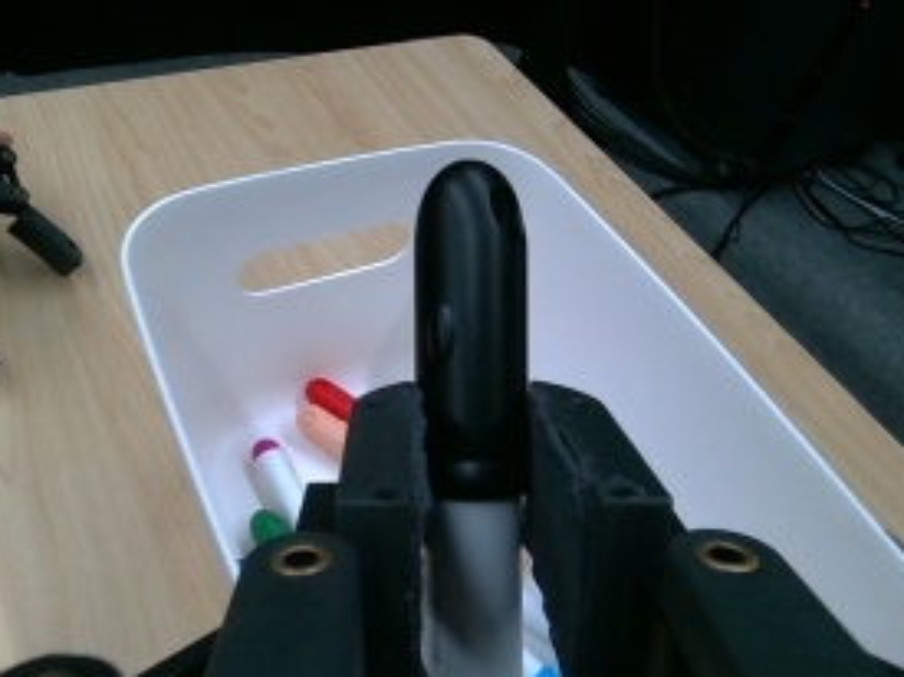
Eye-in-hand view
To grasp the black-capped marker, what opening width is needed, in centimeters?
Looks like 1.6 centimeters.
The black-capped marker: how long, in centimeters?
Probably 4.7 centimeters.
